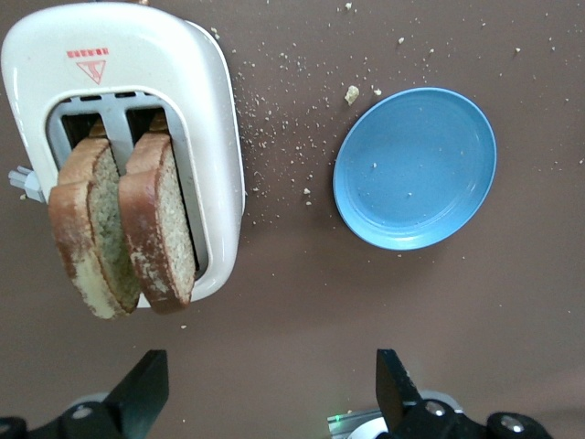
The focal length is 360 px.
* **fingertips to the blue plate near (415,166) along approach axis:** 27.9 cm
* **pre-approach gripper alignment for the blue plate:** 15.6 cm right, 10.8 cm up
